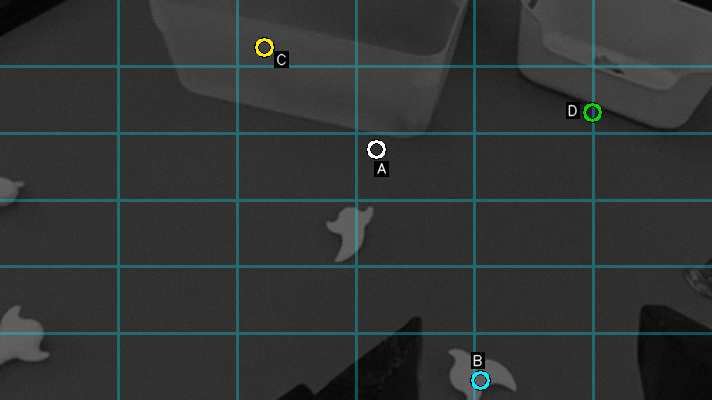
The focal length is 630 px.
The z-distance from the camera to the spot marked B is 10.7 in.
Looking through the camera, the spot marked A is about 15.8 in away.
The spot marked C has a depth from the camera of 15.3 in.
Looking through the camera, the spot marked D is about 17.5 in away.
